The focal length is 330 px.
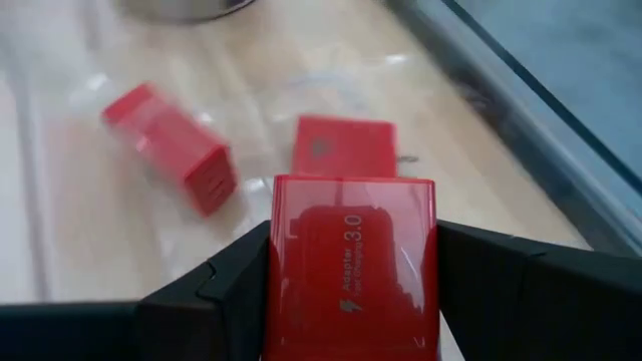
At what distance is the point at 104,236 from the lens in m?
0.174

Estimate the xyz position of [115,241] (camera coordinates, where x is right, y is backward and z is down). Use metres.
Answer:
(-0.109, -0.173, 0.033)

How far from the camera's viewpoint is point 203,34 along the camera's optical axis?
25.0 cm

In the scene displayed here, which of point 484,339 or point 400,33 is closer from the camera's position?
point 484,339

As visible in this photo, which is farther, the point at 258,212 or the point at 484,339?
the point at 258,212

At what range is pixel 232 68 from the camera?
23.7 cm

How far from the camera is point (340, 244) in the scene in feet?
0.274

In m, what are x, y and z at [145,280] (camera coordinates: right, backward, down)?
(-0.088, -0.166, 0.051)

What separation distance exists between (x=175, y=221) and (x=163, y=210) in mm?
10

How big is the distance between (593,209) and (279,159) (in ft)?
0.640

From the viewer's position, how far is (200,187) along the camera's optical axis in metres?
0.152

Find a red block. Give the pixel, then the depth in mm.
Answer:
[353, 265], 82 mm

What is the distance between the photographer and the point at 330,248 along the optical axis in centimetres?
8.3

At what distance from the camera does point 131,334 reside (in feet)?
0.120

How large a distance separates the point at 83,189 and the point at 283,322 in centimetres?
16.8

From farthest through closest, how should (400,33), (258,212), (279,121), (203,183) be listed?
(400,33)
(279,121)
(258,212)
(203,183)

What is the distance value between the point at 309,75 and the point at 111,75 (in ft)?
0.452

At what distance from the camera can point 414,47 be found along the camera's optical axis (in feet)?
0.856
